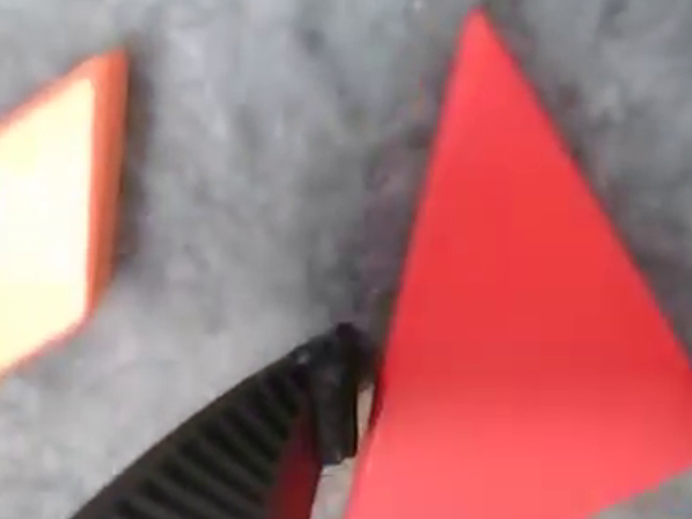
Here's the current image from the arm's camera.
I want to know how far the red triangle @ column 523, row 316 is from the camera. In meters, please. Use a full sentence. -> The red triangle @ column 523, row 316 appears at a camera distance of 0.106 meters.
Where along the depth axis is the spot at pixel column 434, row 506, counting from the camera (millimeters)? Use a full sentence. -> In this image, the depth of the spot at pixel column 434, row 506 is roughly 119 millimeters.
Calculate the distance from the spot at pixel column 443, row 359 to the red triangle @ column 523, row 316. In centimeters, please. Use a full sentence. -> As the crow flies, the spot at pixel column 443, row 359 to the red triangle @ column 523, row 316 is 1.2 centimeters.
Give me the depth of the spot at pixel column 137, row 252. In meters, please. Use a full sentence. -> The estimated depth of the spot at pixel column 137, row 252 from the camera is 0.114 meters.
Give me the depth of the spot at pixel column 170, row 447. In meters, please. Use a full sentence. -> The distance between the lens and the spot at pixel column 170, row 447 is 0.100 meters.
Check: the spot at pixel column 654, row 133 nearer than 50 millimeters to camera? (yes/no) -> No.
